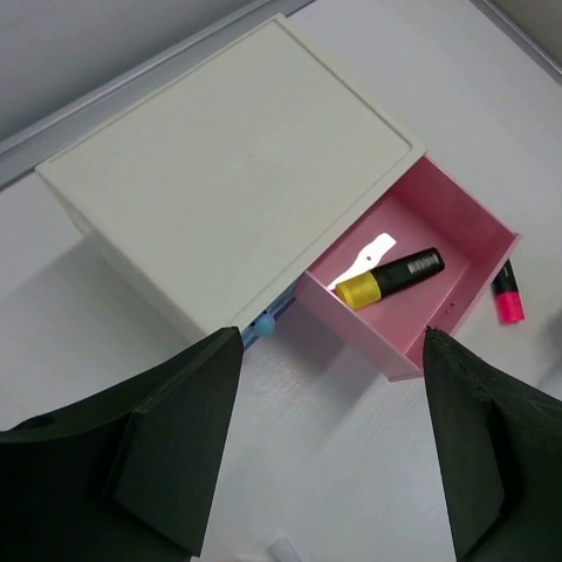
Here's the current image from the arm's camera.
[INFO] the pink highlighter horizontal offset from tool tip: Right: 0.193 m
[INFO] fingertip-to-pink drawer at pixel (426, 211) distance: 0.305 m
